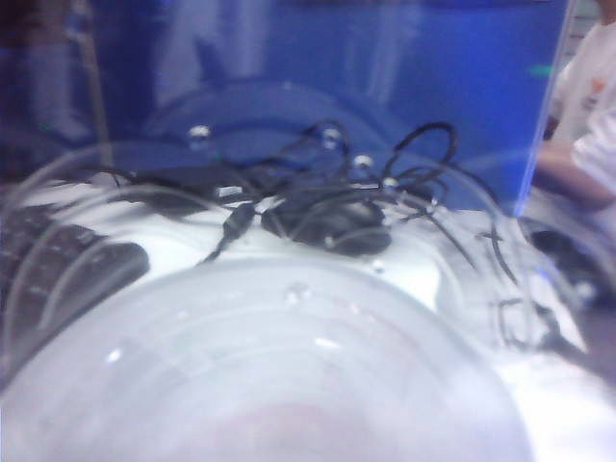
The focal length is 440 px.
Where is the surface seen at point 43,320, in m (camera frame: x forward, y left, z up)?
(0.241, 0.149, -0.049)

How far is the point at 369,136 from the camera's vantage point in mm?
543

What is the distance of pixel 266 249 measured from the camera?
333mm

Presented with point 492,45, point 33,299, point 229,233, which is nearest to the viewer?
point 33,299

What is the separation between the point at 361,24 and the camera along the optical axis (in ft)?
1.632

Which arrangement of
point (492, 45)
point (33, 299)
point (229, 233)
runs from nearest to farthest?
1. point (33, 299)
2. point (229, 233)
3. point (492, 45)

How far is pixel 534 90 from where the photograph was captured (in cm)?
49.6

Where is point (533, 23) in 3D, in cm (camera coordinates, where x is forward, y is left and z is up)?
(46.6, -23.1, 22.2)

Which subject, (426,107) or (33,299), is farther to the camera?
(426,107)

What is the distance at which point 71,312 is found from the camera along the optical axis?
0.248m

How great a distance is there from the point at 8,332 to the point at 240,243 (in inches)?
6.16

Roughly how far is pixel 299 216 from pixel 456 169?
28.2cm

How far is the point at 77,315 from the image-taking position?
25.0 centimetres

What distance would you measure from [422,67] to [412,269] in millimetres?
287

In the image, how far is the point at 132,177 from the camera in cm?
37.8

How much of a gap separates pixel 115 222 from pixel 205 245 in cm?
8.9

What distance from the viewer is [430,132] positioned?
0.528m

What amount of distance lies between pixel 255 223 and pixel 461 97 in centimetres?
30.1

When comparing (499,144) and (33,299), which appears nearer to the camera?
(33,299)

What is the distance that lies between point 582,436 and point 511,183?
0.359m

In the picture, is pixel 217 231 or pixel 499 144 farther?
pixel 499 144

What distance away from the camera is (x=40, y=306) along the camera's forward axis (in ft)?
0.805

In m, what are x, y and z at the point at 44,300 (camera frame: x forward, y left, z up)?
(0.248, 0.153, -0.039)
